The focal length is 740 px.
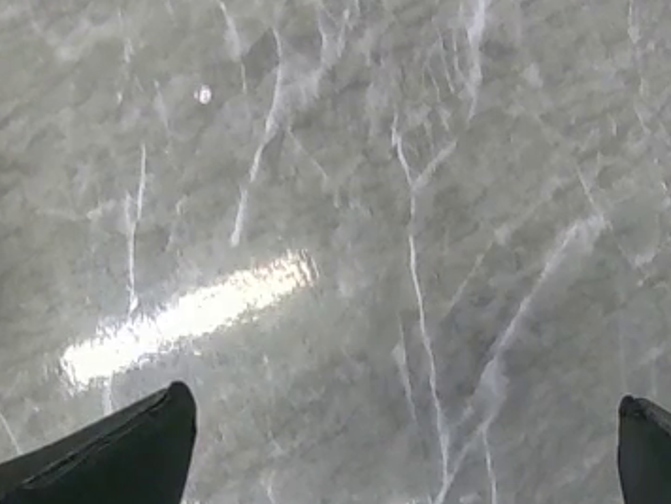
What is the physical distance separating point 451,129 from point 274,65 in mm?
84

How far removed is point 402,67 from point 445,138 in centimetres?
3.8

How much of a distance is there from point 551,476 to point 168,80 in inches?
9.73

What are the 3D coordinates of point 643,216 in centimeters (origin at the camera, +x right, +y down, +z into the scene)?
(14.5, -1.7, 33.5)

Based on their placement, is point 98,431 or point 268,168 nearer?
point 98,431

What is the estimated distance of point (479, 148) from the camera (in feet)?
1.109

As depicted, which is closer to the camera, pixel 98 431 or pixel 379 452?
pixel 98 431

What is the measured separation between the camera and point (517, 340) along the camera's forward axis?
1.083 ft

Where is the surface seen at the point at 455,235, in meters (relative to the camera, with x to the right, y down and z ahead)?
(0.055, -0.008, 0.335)

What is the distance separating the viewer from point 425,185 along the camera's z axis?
33.7 cm

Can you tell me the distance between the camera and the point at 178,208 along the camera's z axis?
337mm

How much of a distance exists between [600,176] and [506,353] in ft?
0.308

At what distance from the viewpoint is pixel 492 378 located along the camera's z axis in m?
0.329

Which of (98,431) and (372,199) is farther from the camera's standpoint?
(372,199)

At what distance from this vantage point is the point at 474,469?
1.068ft

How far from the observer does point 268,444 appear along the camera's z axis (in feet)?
1.075

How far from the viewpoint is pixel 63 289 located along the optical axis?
335 mm

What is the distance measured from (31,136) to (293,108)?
0.112 meters

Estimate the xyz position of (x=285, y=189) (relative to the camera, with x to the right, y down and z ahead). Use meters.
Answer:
(-0.021, -0.027, 0.337)

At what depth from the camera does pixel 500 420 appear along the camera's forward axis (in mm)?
327

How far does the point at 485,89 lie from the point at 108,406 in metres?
0.219
